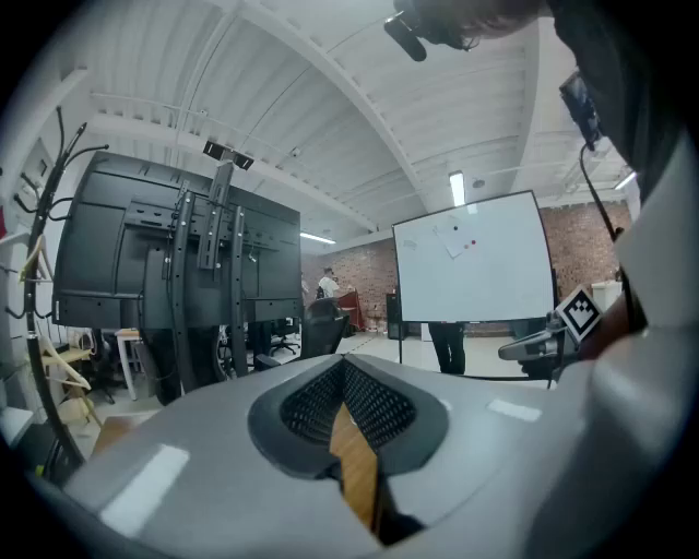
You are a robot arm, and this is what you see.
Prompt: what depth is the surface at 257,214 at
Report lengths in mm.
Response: The surface at 257,214 sits about 769mm away.

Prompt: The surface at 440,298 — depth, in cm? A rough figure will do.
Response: I'd say 117cm.

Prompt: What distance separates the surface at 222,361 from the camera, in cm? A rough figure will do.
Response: Around 101cm.

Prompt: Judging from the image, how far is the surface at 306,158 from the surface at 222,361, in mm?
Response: 2543mm

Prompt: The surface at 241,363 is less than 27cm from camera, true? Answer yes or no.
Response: No.

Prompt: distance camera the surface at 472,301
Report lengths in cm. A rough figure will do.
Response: I'd estimate 102cm.

